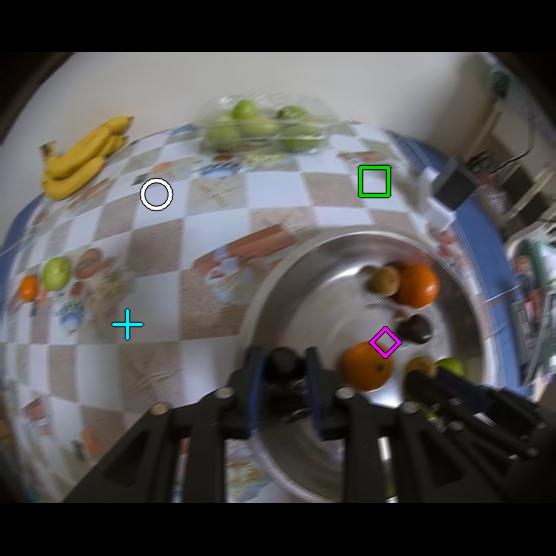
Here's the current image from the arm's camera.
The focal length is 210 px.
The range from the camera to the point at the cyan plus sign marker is 6.1 inches.
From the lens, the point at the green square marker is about 9.5 inches away.
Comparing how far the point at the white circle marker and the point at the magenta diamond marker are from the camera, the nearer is the point at the magenta diamond marker.
